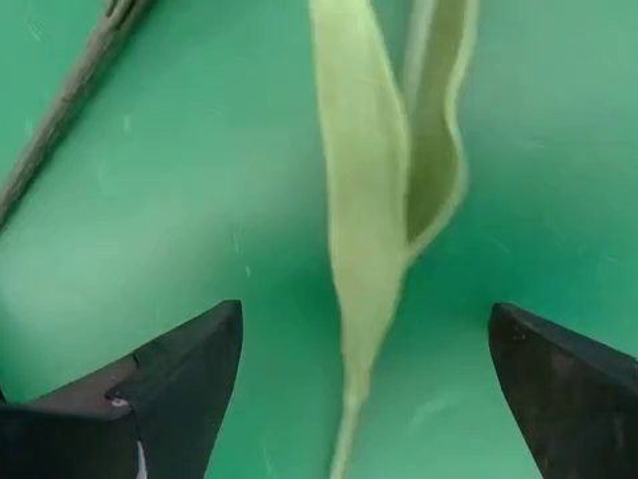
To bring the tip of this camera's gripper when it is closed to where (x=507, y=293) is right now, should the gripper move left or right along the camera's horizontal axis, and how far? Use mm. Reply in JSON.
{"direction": "right", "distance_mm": 45}

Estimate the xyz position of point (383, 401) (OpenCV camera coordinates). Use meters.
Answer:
(0.020, 0.050, 0.133)

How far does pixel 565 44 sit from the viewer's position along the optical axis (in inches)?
4.43

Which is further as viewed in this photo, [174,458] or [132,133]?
[132,133]

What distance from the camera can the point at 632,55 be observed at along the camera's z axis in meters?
0.111

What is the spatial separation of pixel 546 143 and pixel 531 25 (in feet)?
0.101

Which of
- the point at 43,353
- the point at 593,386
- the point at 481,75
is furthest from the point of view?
the point at 43,353

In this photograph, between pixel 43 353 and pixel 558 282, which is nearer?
pixel 558 282

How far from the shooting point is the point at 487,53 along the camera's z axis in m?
0.115

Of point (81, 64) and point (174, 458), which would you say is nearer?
point (174, 458)

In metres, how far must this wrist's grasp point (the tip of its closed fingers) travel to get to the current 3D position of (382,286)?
0.019

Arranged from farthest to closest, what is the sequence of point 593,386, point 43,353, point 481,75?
1. point 43,353
2. point 481,75
3. point 593,386

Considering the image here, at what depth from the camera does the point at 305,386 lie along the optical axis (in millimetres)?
136

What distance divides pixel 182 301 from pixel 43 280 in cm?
4.9

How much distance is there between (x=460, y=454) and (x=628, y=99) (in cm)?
11.2

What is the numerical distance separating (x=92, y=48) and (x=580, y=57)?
0.450 ft

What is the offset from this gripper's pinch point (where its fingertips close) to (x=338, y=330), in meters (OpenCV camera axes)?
(-0.003, 0.008, 0.022)

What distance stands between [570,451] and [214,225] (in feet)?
0.341

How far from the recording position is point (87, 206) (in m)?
0.137

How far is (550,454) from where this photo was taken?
0.078 m

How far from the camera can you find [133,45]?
127 mm

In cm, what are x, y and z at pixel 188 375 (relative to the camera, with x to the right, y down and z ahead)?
(-2.4, 2.5, 7.8)

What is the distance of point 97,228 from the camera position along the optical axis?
137mm

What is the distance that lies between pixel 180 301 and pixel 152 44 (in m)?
0.078

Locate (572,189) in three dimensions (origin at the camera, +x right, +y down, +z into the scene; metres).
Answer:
(0.069, -0.014, 0.118)

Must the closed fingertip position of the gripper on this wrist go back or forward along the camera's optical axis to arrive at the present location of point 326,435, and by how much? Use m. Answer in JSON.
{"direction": "forward", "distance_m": 0.028}

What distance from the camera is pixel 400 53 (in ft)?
0.380
